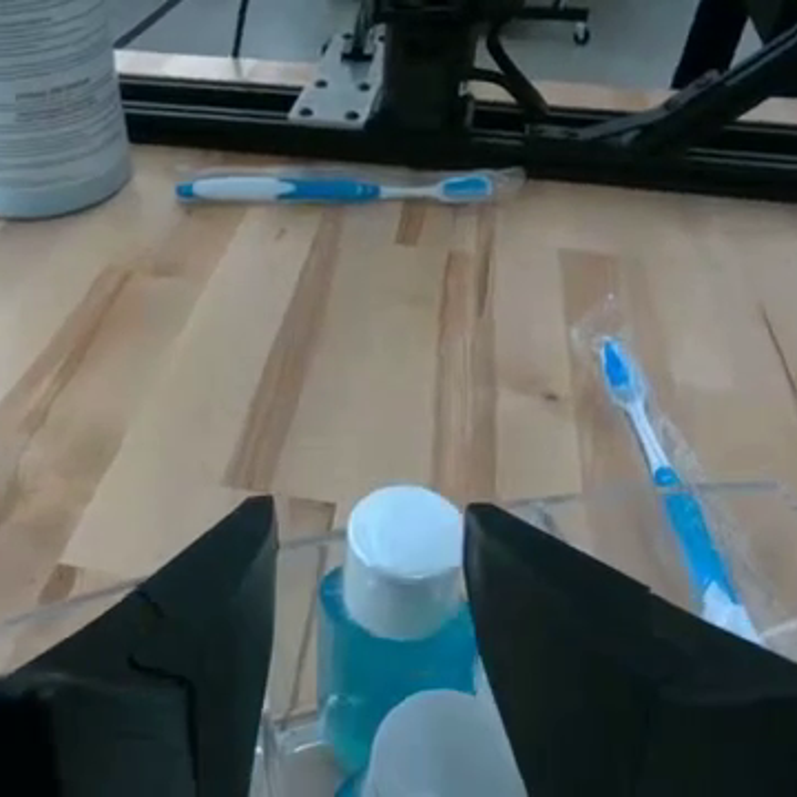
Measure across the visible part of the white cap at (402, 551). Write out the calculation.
Actual size ≈ 2.8 cm
Edge pixels: (402, 485), (402, 638)
Size in the image = 638 - 485 = 153 px
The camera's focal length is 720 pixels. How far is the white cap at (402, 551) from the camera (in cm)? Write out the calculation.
Distance = focal length × actual size / size in the image = 720 × 2.8 / 153 = 13.2 cm
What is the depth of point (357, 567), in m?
0.13
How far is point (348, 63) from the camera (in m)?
0.53
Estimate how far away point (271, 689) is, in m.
0.21
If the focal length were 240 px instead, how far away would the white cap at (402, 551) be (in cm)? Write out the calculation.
Distance = focal length × actual size / size in the image = 240 × 2.8 / 153 = 4.4 cm
